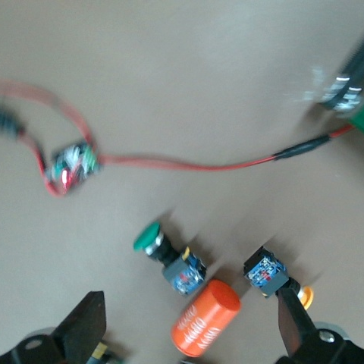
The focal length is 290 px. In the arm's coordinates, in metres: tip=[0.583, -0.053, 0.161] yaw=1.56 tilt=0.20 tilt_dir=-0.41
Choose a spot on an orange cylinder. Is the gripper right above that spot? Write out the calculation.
Orange cylinder: pixel (206, 318)
Spot straight below the gripper: (214, 198)
Error right in the picture ≈ -0.009 m
Error up in the picture ≈ -0.124 m
Picture right, in the arm's axes = (cos(yaw), sin(yaw)) = (cos(1.56), sin(1.56)) = (0.011, 1.000)
Picture up, in the arm's axes = (-sin(yaw), cos(yaw)) = (-1.000, 0.011)
Move = error right · picture right + error up · picture up = -0.009 · (0.011, 1.000) + (-0.124) · (-1.000, 0.011) = (0.124, -0.010) m
Goal = tip + move = (0.583, -0.053) + (0.124, -0.010) = (0.707, -0.063) m
Distance to move = √(0.124² + (-0.010)²) = 0.124 m
Lined up (within 0.02 m)? 0.124 ≥ 0.02, so no
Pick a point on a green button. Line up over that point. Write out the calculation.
Green button: pixel (161, 247)
Spot straight below the gripper: (214, 198)
Error right in the picture ≈ -0.058 m
Error up in the picture ≈ -0.047 m
Picture right, in the arm's axes = (cos(yaw), sin(yaw)) = (cos(1.56), sin(1.56)) = (0.011, 1.000)
Picture up, in the arm's axes = (-sin(yaw), cos(yaw)) = (-1.000, 0.011)
Move = error right · picture right + error up · picture up = -0.058 · (0.011, 1.000) + (-0.047) · (-1.000, 0.011) = (0.046, -0.059) m
Goal = tip + move = (0.583, -0.053) + (0.046, -0.059) = (0.629, -0.112) m
Distance to move = √(0.046² + (-0.059)²) = 0.075 m
Lined up before the move (within 0.02 m)? 0.075 ≥ 0.02, so no
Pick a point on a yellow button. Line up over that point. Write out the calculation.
Yellow button: pixel (275, 275)
Spot straight below the gripper: (214, 198)
Error right in the picture ≈ 0.065 m
Error up in the picture ≈ -0.076 m
Picture right, in the arm's axes = (cos(yaw), sin(yaw)) = (cos(1.56), sin(1.56)) = (0.011, 1.000)
Picture up, in the arm's axes = (-sin(yaw), cos(yaw)) = (-1.000, 0.011)
Move = error right · picture right + error up · picture up = 0.065 · (0.011, 1.000) + (-0.076) · (-1.000, 0.011) = (0.077, 0.064) m
Goal = tip + move = (0.583, -0.053) + (0.077, 0.064) = (0.660, 0.011) m
Distance to move = √(0.077² + 0.064²) = 0.100 m
Lined up before the move (within 0.02 m)? 0.100 ≥ 0.02, so no
